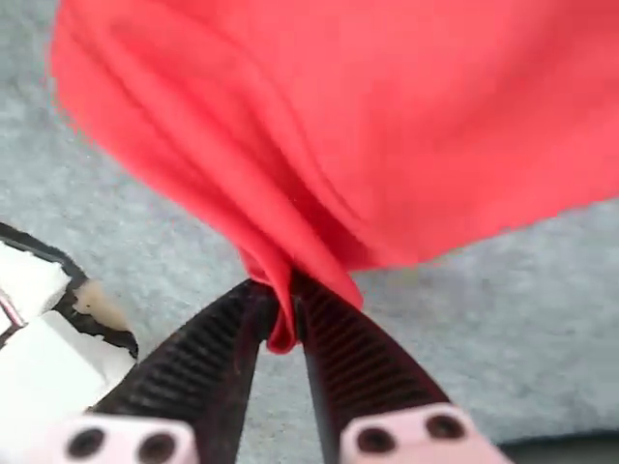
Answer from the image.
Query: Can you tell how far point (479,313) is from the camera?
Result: About 133 mm.
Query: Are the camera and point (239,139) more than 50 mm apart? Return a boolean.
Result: True
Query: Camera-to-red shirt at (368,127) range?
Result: 110 mm.
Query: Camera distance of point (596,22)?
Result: Looks like 85 mm.
